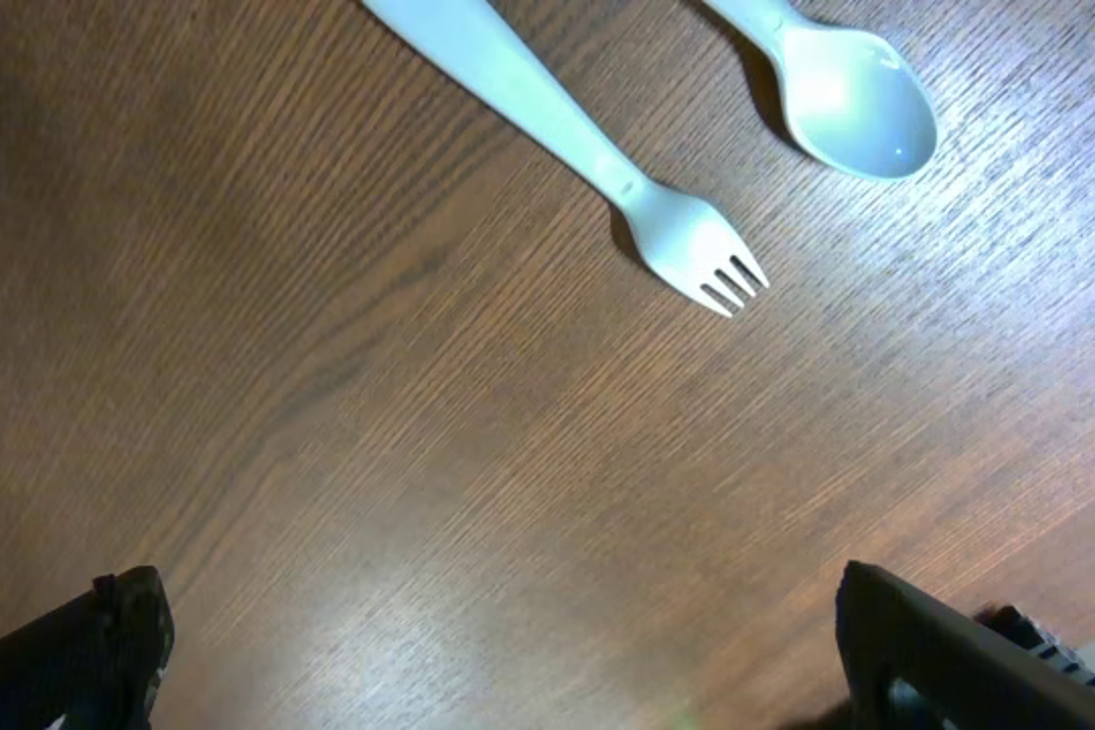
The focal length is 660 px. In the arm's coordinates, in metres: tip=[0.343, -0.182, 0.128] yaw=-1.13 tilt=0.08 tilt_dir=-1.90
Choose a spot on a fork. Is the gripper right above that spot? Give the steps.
Fork: pixel (459, 33)
Spot straight below the gripper: (465, 276)
Gap right in the image ≈ -0.001 m
Gap up in the image ≈ 0.072 m
Image right, in the arm's axes = (cos(yaw), sin(yaw)) = (cos(-1.13), sin(-1.13)) = (0.427, -0.904)
Image up, in the arm's axes = (-sin(yaw), cos(yaw)) = (0.904, 0.427)
Move = gap right × image right + gap up × image up = -0.001 × (0.427, -0.904) + 0.072 × (0.904, 0.427) = (0.065, 0.032) m
New position = tip + move = (0.343, -0.182) + (0.065, 0.032) = (0.408, -0.150) m
Distance to move = √(0.065² + 0.032²) = 0.072 m
Lined up (within 0.02 m)? 0.072 ≥ 0.02, so no
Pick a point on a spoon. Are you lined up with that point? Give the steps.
Spoon: pixel (860, 112)
Spot straight below the gripper: (465, 276)
Gap right in the image ≈ 0.113 m
Gap up in the image ≈ 0.053 m
Image right, in the arm's axes = (cos(yaw), sin(yaw)) = (cos(-1.13), sin(-1.13)) = (0.427, -0.904)
Image up, in the arm's axes = (-sin(yaw), cos(yaw)) = (0.904, 0.427)
Move = gap right × image right + gap up × image up = 0.113 × (0.427, -0.904) + 0.053 × (0.904, 0.427) = (0.096, -0.080) m
New position = tip + move = (0.343, -0.182) + (0.096, -0.080) = (0.439, -0.262) m
Distance to move = √(0.096² + (-0.080)²) = 0.125 m
Lined up (within 0.02 m)? 0.125 ≥ 0.02, so no
